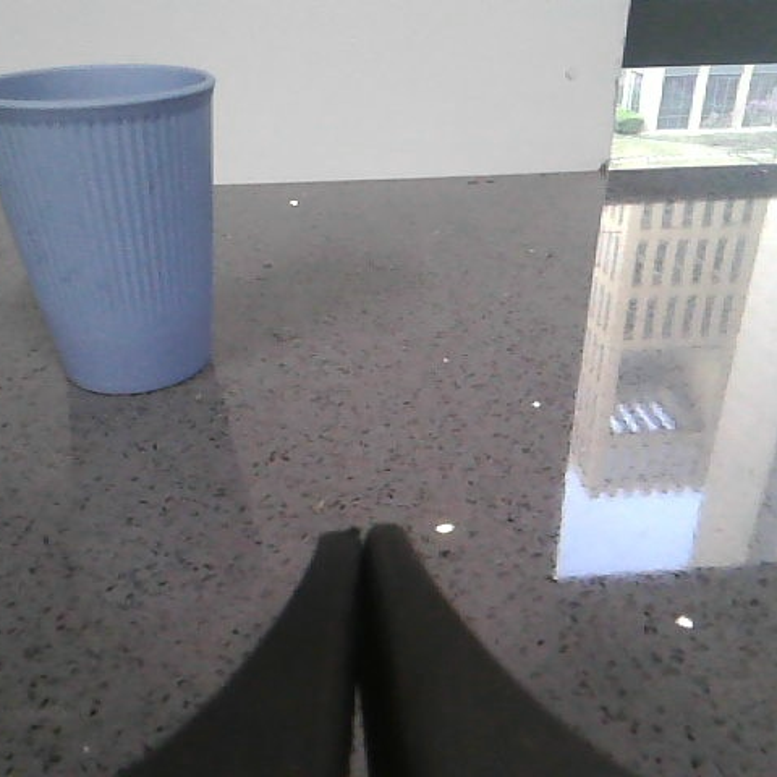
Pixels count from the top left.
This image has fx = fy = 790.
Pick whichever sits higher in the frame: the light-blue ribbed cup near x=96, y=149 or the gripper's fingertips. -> The light-blue ribbed cup near x=96, y=149
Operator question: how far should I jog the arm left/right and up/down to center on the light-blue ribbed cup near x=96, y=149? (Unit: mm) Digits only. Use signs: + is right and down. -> (-82, -49)
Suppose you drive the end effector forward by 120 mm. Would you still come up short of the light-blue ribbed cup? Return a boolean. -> True
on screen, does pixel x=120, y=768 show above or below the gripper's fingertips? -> Below
